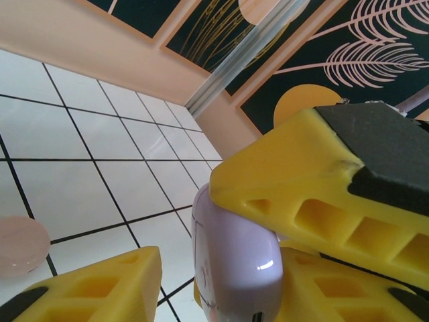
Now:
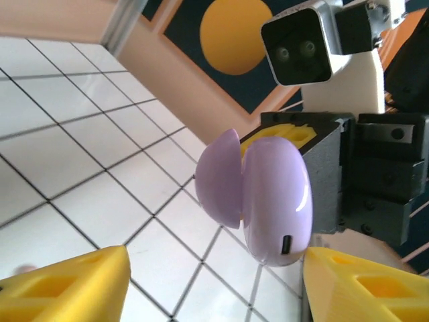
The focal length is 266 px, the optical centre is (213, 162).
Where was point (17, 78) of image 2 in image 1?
[123, 118]
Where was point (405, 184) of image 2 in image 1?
moved
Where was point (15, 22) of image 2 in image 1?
[132, 79]
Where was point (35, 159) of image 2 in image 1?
[122, 183]
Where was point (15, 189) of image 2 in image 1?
[103, 203]
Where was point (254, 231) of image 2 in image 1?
moved
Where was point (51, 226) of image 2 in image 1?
[123, 244]
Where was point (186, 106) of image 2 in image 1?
hidden
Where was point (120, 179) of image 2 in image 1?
[184, 221]
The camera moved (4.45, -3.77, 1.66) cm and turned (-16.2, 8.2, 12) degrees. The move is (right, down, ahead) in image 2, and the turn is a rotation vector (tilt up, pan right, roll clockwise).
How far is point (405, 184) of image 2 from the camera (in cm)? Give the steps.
Match in image 1: it moved, so can't triangulate
Depth ≈ 13.2 cm
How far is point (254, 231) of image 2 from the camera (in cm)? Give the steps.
Match in image 1: it moved, so can't triangulate
Depth ≈ 8.6 cm
